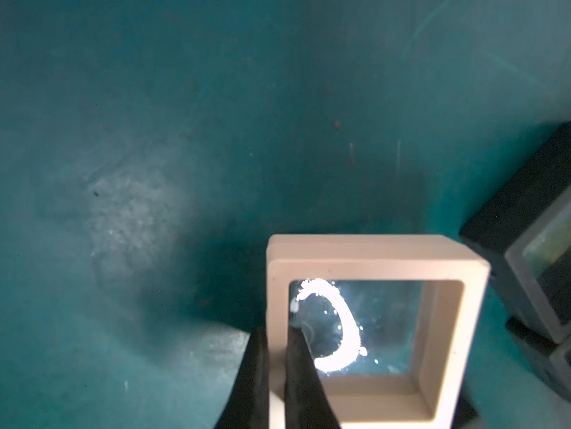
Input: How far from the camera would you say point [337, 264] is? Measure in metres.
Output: ~0.075 m
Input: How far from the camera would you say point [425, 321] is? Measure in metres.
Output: ~0.100 m
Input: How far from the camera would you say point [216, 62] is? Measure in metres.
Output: ~0.071 m
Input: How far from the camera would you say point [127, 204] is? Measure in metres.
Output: ~0.075 m
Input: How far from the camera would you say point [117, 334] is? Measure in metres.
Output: ~0.086 m
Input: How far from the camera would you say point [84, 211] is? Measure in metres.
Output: ~0.073 m
